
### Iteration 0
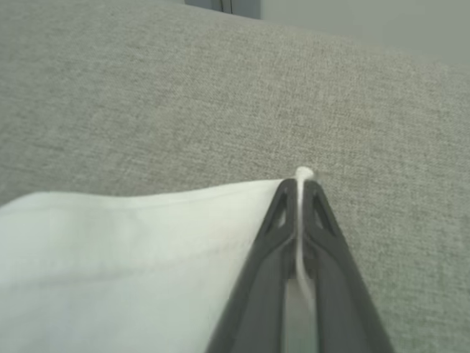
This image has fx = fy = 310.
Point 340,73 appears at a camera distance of 14.7 cm.
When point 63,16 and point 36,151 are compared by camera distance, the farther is point 63,16.
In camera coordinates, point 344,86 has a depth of 14.2 cm.

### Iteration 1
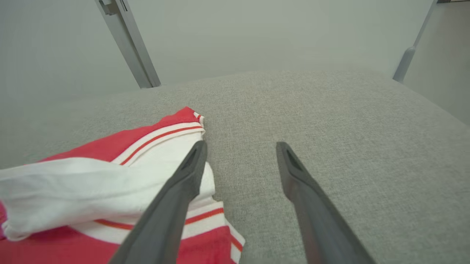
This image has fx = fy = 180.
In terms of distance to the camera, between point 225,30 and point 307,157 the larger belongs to point 225,30.

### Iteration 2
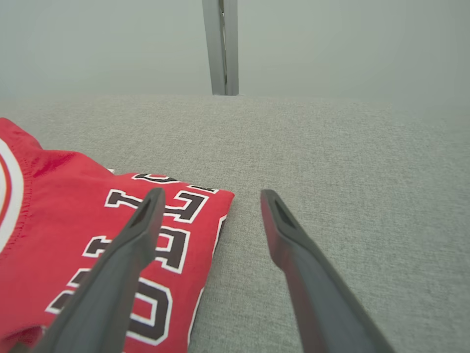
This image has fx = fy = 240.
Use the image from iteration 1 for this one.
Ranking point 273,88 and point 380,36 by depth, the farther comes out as point 380,36.
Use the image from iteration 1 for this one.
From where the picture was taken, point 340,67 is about 32.9 cm away.
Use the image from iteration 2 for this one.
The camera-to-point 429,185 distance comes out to 21.6 cm.
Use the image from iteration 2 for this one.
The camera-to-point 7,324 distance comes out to 10.3 cm.
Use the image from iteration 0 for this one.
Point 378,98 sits 13.7 cm from the camera.
